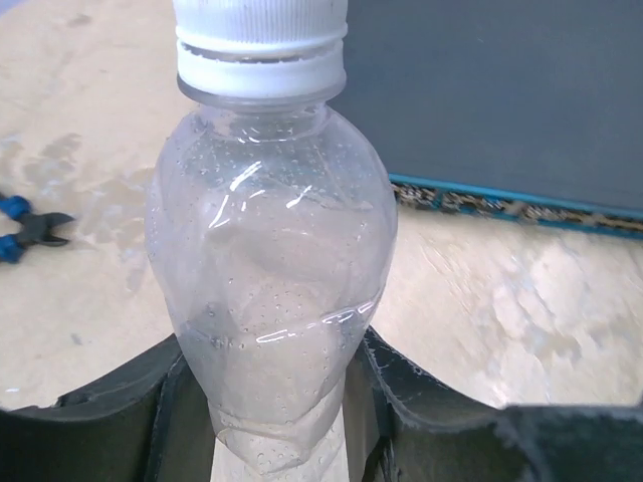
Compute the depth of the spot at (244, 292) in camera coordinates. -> That's 82 mm.
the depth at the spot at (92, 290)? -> 340 mm, roughly.
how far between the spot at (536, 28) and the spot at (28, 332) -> Roughly 532 mm.
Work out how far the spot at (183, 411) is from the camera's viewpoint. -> Roughly 92 mm.
